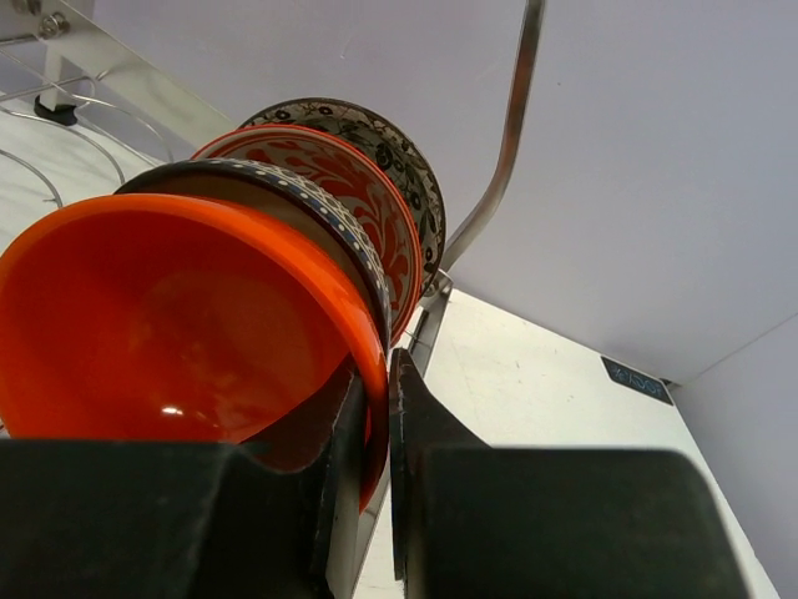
Input: For the orange bowl at column 165, row 317 to end up at the grey patterned bowl at column 369, row 131, does it shift right or left?
Output: right
Input: To get the grey patterned bowl at column 369, row 131 onto the orange bowl at column 165, row 317, is the required image direction down or up?
Output: down
